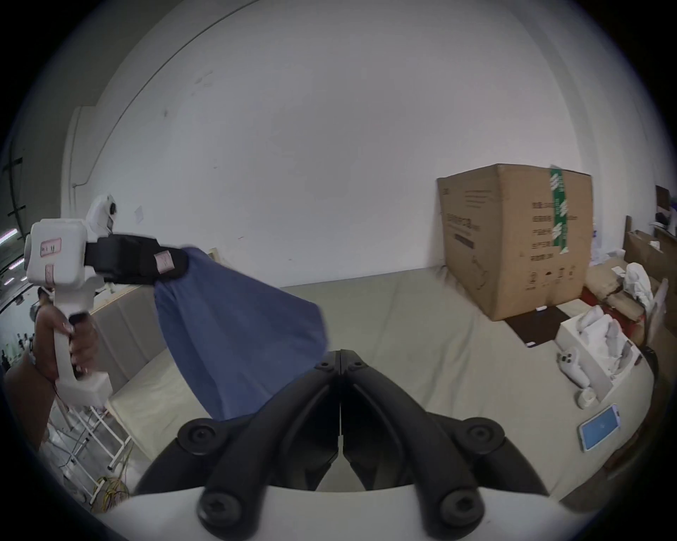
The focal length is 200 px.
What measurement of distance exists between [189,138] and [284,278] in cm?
137.5

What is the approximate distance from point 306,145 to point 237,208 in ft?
1.991

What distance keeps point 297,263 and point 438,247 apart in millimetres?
867

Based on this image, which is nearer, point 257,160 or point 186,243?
point 257,160

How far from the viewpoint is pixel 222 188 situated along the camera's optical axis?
1152 millimetres

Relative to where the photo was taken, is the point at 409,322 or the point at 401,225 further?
the point at 401,225

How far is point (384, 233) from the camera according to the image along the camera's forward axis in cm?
109.8

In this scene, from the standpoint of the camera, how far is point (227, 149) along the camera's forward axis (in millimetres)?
1052

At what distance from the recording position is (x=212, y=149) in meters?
1.064

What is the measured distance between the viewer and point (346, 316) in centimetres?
78.7

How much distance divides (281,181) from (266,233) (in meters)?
0.338

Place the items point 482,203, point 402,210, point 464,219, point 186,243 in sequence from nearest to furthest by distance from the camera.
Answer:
point 482,203, point 464,219, point 402,210, point 186,243

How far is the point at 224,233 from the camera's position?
4.143ft

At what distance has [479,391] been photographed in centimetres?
32.9

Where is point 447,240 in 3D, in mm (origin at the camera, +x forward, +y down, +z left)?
(966, -165, -589)

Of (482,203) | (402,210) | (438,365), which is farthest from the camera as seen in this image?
(402,210)

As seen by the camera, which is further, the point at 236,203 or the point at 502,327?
the point at 236,203

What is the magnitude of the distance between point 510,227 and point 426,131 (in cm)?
76.9

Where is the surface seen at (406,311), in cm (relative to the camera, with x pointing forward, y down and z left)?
(72.8, 15.5, -25.9)

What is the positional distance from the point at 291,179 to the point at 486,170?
3.223ft

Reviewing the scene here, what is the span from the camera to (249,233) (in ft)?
4.043

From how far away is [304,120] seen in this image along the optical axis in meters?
0.936

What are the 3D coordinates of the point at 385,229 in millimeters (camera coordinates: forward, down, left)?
(1087, -232, -265)
